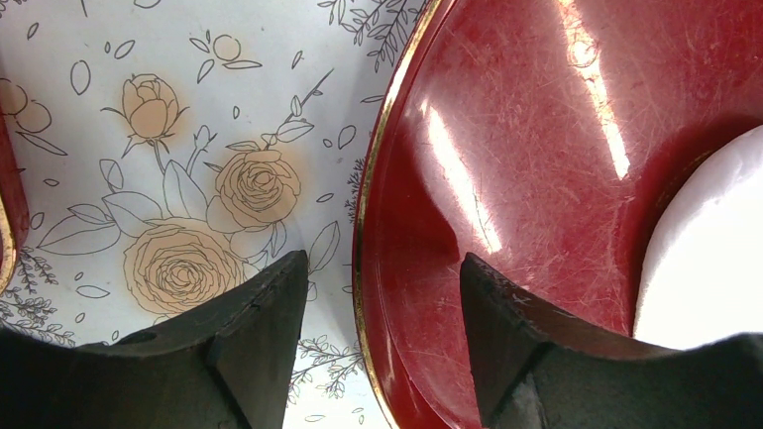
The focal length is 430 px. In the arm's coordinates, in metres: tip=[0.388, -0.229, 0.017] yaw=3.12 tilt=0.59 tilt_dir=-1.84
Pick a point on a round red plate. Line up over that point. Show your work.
Round red plate: pixel (587, 73)
Where the gripper would land: (380, 261)
Error right in the image ≈ 0.070 m
Error up in the image ≈ 0.063 m
Image right, in the arm's axes = (cos(yaw), sin(yaw)) = (cos(3.12), sin(3.12)) = (-1.000, 0.022)
Image up, in the arm's axes = (-sin(yaw), cos(yaw)) = (-0.022, -1.000)
Move = error right × image right + error up × image up = 0.070 × (-1.000, 0.022) + 0.063 × (-0.022, -1.000) = (-0.071, -0.061) m
Target = tip + move = (0.388, -0.229) + (-0.071, -0.061) = (0.317, -0.290) m
Length of the move = √((-0.071)² + (-0.061)²) = 0.094 m
Lined up to begin with (within 0.02 m)? 0.094 ≥ 0.02, so no
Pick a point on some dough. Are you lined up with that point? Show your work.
Dough: pixel (721, 291)
Where the gripper would land: (380, 261)
Error right in the image ≈ 0.139 m
Error up in the image ≈ -0.021 m
Image right, in the arm's axes = (cos(yaw), sin(yaw)) = (cos(3.12), sin(3.12)) = (-1.000, 0.022)
Image up, in the arm's axes = (-sin(yaw), cos(yaw)) = (-0.022, -1.000)
Move = error right × image right + error up × image up = 0.139 × (-1.000, 0.022) + (-0.021) × (-0.022, -1.000) = (-0.139, 0.024) m
Target = tip + move = (0.388, -0.229) + (-0.139, 0.024) = (0.249, -0.205) m
Length of the move = √((-0.139)² + 0.024²) = 0.141 m
Lined up (within 0.02 m)? 0.141 ≥ 0.02, so no
